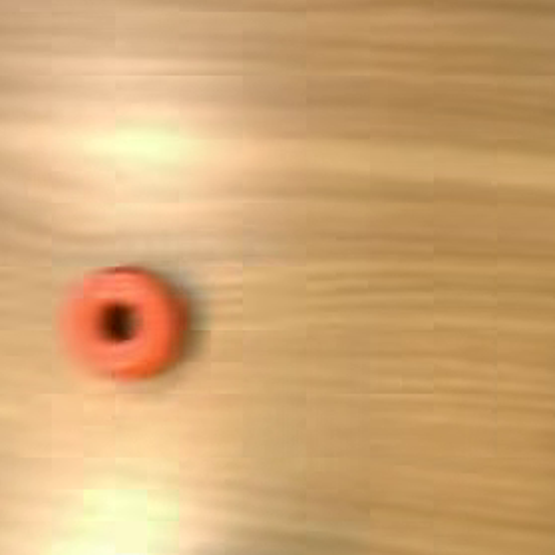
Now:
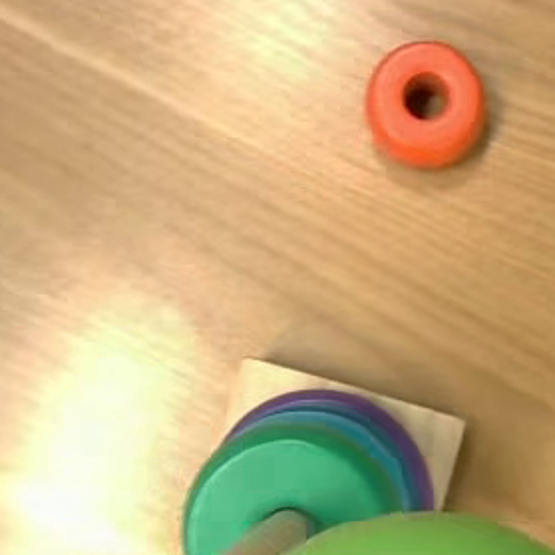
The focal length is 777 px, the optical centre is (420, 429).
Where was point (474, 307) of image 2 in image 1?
[238, 480]
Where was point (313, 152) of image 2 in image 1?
[39, 398]
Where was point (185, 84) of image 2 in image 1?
out of view
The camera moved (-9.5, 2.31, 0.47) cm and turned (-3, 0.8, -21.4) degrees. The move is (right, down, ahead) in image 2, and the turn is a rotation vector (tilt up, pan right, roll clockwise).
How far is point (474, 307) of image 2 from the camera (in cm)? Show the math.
Same point in image 1: (238, 480)
Lens distortion: small
Without the rotation = (238, 480) rotated by (3, -0.8, 21.4) degrees = (228, 368)
Shift in x = 228 - 474 = -246 px
Pixels from centre = 228 - 420 = -192 px
Depth = (focal length * move right - pixels from centre * move ahead) / shift = (777 * (-9.5) - (-192) * 0.47) / (-246) = (-7381.5 - (-90.24)) / (-246) = -7291.26 / (-246) = 29.6 cm
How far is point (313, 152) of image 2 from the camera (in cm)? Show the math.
Same point in image 1: (39, 398)
Lens distortion: small
Without the rotation = (39, 398) rotated by (3, -0.8, 21.4) degrees = (68, 216)
Shift in x = 68 - 313 = -245 px
Pixels from centre = 68 - 420 = -352 px
Depth = (focal length * move right - pixels from centre * move ahead) / shift = (777 * (-9.5) - (-352) * 0.47) / (-245) = (-7381.5 - (-165.44)) / (-245) = -7216.06 / (-245) = 29.5 cm
